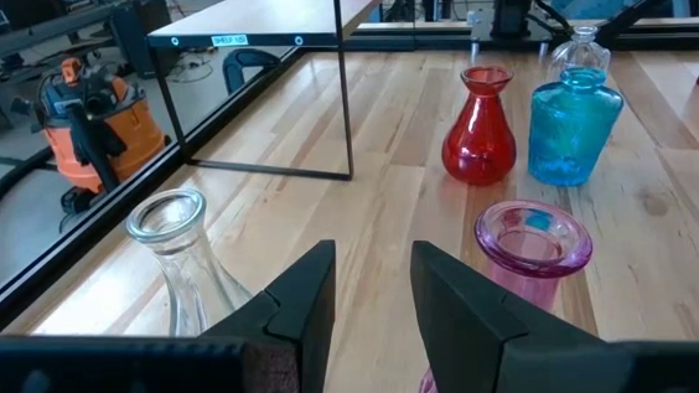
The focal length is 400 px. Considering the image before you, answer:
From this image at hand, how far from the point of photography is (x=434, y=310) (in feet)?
0.288

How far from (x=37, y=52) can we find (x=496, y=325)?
171.58 inches

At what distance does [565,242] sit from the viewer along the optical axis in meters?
0.127

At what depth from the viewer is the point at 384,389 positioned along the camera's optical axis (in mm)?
239

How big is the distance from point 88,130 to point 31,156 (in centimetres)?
108.3

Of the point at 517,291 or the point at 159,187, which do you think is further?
the point at 159,187

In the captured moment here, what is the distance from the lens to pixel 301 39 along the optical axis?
13.31 inches

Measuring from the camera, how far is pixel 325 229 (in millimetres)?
355

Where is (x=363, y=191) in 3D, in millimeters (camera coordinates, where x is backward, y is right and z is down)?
(-397, 14, -5)

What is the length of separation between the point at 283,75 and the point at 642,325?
1.951ft

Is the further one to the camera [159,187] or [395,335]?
[159,187]

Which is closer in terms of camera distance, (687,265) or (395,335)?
(395,335)

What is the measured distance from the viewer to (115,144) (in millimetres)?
1723

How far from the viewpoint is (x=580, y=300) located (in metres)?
0.276

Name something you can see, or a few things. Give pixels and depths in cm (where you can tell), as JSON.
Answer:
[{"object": "clear vase", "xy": [177, 242]}, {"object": "pink vase", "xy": [532, 238], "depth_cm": 13.1}]

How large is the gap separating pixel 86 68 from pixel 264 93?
5.105 feet

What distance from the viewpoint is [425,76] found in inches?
24.45

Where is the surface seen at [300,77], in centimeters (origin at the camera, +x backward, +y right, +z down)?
(-66.3, -8.2, -19.8)
